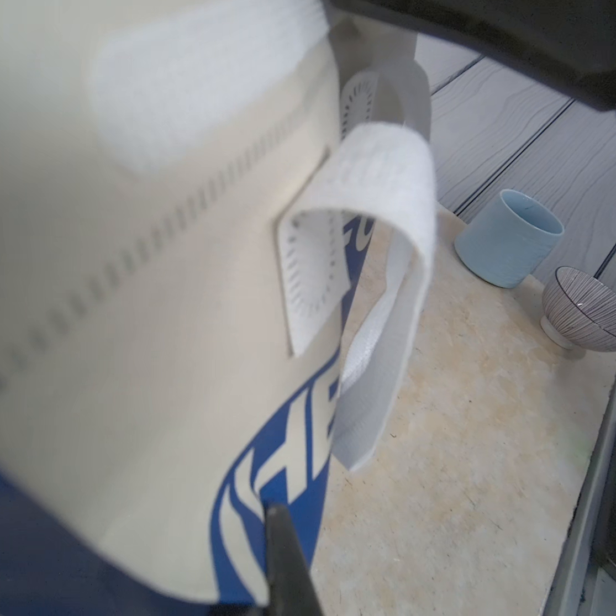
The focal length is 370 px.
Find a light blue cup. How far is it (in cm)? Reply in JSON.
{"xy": [513, 232], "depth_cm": 46.1}
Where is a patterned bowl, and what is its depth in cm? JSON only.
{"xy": [590, 320], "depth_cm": 41.2}
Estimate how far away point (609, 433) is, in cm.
38.7
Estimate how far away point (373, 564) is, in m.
0.238
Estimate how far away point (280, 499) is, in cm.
8.4
